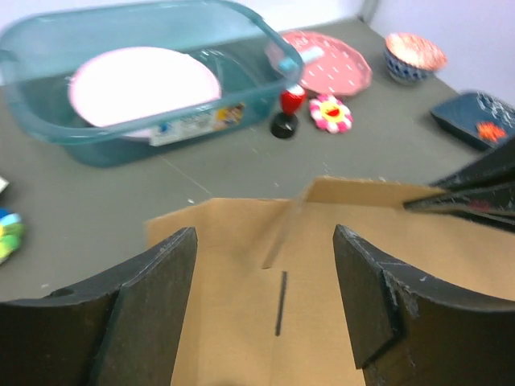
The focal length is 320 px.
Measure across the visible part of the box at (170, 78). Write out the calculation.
Real size ≈ 35.4 cm
Edge pixels: (5, 99), (301, 62)
Size in pixels = √((301 − 5)² + (99 − 62)²) = 298 px
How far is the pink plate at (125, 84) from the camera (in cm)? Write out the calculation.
Real size ≈ 19.5 cm
Edge pixels: (69, 98), (203, 66)
Size in pixels = √((203 − 69)² + (98 − 66)²) = 138 px
Distance from the camera = focal length × real size ÷ size in pixels = 320 × 19.5 ÷ 138 = 45.2 cm
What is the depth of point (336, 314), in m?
0.267
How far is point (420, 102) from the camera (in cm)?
58.5
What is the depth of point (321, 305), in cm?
26.4
